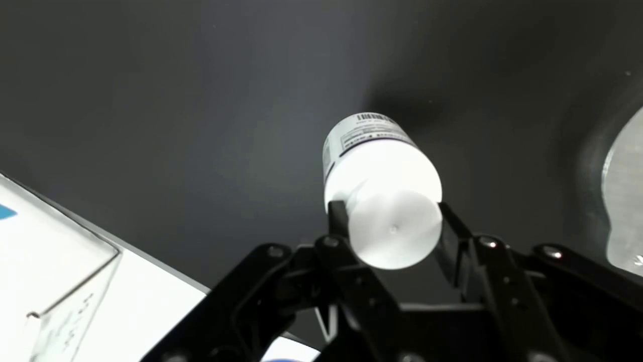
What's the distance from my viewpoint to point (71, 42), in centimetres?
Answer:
Roughly 32 cm
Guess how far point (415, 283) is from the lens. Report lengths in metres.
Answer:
Roughly 0.35 m
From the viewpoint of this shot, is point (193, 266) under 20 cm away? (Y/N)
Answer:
N
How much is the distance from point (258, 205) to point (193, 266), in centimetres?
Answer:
Roughly 11 cm
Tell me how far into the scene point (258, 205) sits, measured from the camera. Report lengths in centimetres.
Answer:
Roughly 35 cm
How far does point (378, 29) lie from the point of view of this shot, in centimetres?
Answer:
Roughly 27 cm
